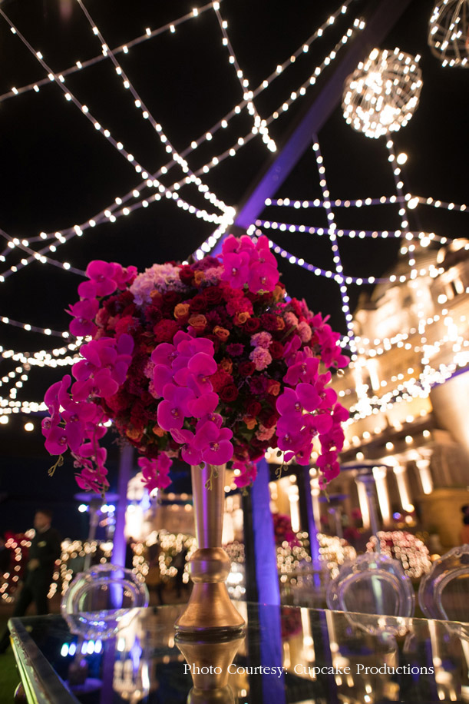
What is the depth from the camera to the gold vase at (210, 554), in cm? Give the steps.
Edge pixels: (210, 465), (210, 636)
Real span across the view ~ 38.2 cm
Apparent span = 636 - 465 = 171 px
Focal length ~ 400 px
Depth = focal length * real span / apparent span = 400 * 38.2 / 171 = 89.4 cm
